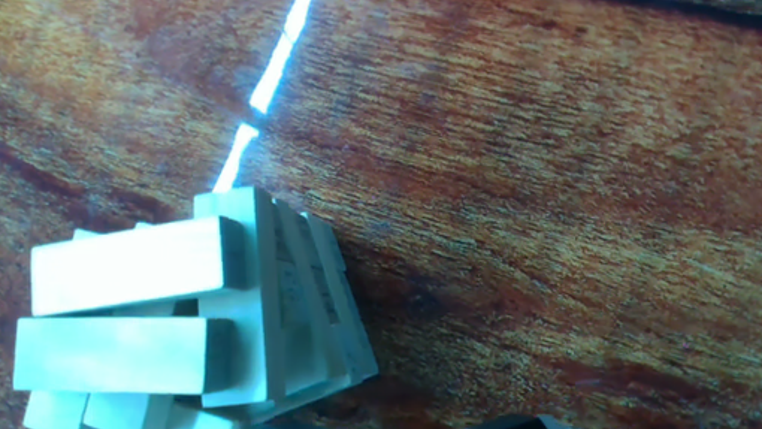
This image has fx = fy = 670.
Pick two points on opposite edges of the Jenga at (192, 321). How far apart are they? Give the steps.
True span ~ 13.1 cm
Endpoints: (13, 373), (345, 278)
Span in pixels = sqrt((345 - 13)**2 + (373 - 278)**2) = 345 px
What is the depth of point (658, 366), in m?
0.276
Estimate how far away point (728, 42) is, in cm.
28.8
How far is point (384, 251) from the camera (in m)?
0.316
